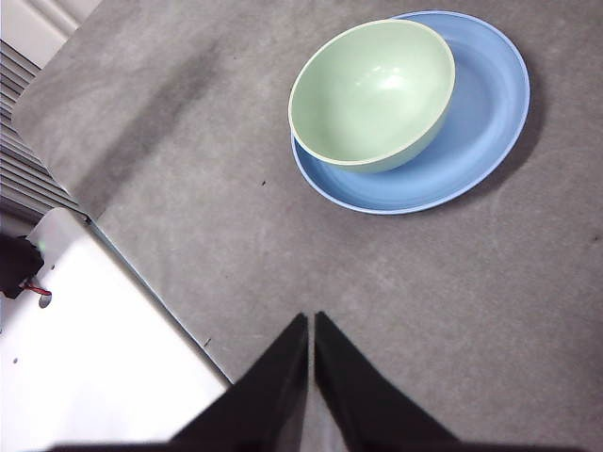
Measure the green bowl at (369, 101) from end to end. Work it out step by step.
True size: about 13.4 cm
Edges: (347, 169), (394, 20)
Apparent size = sqrt((394 - 347)^2 + (169 - 20)^2) = 156 px
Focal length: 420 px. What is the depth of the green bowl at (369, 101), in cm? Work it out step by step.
Distance = focal length * true size / apparent size = 420 * 13.4 / 156 = 36.1 cm
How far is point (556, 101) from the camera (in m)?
0.339
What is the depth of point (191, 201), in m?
0.450
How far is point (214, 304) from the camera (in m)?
0.393
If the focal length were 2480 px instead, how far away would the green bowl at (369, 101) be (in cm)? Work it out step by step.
Distance = focal length * true size / apparent size = 2480 * 13.4 / 156 = 213.0 cm
